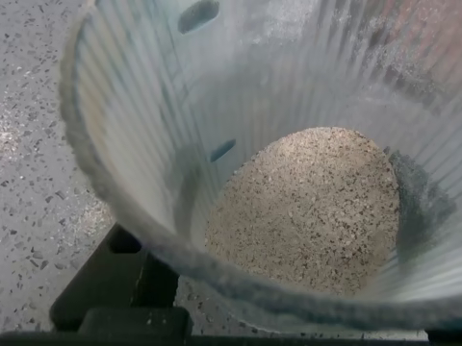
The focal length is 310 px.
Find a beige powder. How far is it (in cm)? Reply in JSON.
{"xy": [303, 219], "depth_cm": 14.3}
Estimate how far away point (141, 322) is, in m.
0.06
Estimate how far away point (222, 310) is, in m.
0.13
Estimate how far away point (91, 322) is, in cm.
6.0
